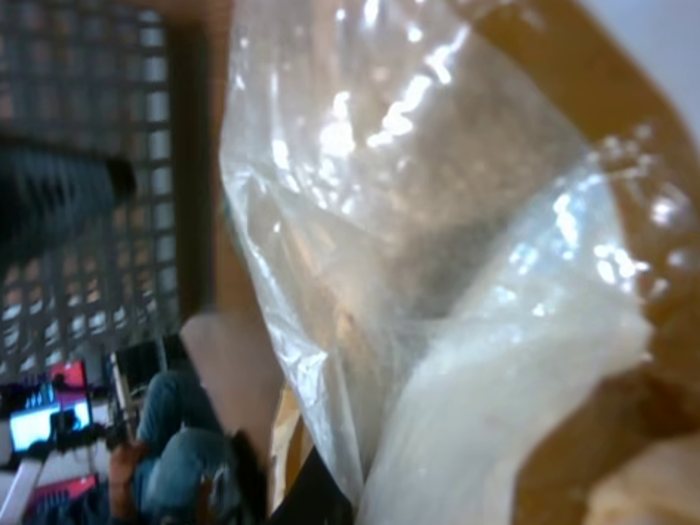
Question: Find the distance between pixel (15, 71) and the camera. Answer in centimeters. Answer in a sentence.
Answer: I'd estimate 42.5 cm.

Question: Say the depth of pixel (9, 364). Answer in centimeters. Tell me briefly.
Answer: Around 48.5 cm.

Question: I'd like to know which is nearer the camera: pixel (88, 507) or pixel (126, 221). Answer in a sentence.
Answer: That's pixel (126, 221).

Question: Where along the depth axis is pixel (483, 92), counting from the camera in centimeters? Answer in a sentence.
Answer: Pixel (483, 92) sits about 18.8 cm away.

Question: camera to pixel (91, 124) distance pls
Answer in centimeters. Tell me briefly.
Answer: 46.0 cm, roughly.

